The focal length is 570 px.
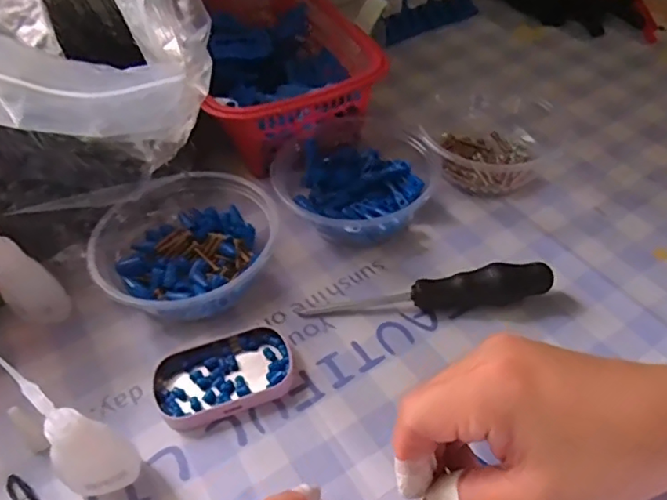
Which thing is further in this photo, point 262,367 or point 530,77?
point 530,77

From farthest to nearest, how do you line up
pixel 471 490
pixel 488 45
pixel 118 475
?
pixel 488 45, pixel 118 475, pixel 471 490

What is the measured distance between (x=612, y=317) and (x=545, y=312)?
0.132ft

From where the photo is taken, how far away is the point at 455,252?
39.4 centimetres

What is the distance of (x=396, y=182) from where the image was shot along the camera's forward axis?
41.8 cm

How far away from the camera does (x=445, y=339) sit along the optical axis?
348mm

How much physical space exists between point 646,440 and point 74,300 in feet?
1.10

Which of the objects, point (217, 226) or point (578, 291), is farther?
point (217, 226)

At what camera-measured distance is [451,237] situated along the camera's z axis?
0.40 meters

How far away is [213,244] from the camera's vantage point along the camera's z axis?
15.41 inches

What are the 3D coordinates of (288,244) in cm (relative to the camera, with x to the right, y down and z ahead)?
(-3.2, -0.4, 41.0)

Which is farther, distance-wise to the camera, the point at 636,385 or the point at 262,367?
the point at 262,367

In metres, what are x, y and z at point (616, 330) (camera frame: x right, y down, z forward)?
(0.174, 0.049, 0.344)

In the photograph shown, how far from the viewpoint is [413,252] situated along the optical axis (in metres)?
0.40

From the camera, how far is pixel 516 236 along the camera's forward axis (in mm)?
400

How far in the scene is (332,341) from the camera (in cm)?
35.2

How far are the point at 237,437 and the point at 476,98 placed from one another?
1.211 ft

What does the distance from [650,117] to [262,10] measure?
363 millimetres

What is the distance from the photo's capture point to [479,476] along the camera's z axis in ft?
0.78

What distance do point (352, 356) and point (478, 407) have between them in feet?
0.44

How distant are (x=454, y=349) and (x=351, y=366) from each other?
6.4cm

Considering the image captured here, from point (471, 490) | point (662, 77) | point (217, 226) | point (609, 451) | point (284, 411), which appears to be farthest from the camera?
point (662, 77)

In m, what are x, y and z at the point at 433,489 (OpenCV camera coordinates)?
(0.045, 0.108, 0.256)
